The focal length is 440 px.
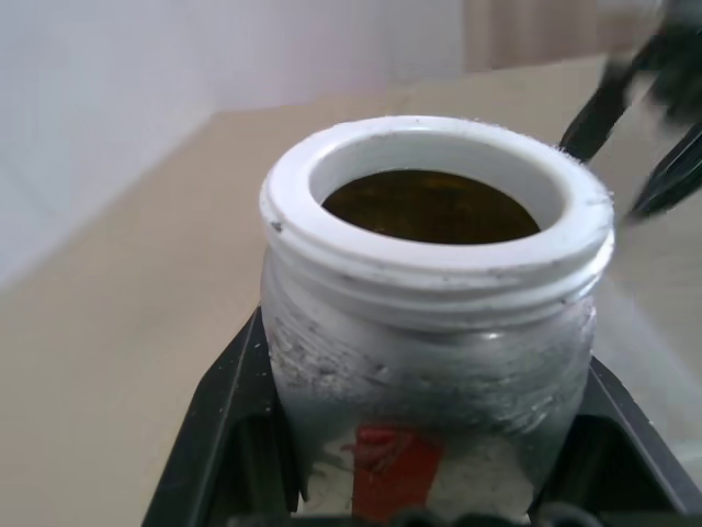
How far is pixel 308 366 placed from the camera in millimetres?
56

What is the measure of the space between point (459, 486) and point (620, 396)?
28 mm

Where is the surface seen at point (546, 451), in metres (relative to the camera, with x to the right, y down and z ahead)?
(0.028, 0.026, 0.060)

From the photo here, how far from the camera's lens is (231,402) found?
0.199 ft

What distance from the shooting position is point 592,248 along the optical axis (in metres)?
0.052

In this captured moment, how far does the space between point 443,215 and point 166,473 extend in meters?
0.054

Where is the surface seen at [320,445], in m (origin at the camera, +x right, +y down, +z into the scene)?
(-0.004, 0.025, 0.060)

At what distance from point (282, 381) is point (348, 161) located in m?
0.033

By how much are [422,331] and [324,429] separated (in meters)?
0.021

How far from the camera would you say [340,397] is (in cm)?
5.5

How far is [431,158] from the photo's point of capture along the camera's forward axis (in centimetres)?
6.6

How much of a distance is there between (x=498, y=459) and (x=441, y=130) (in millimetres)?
47

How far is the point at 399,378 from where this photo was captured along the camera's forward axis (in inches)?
2.08

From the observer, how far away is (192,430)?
0.058m

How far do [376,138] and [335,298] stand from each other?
0.084ft

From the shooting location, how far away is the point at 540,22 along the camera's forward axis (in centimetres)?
86.4

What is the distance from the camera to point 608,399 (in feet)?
0.208

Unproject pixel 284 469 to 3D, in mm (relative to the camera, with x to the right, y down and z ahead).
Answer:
(-10, 30, 64)
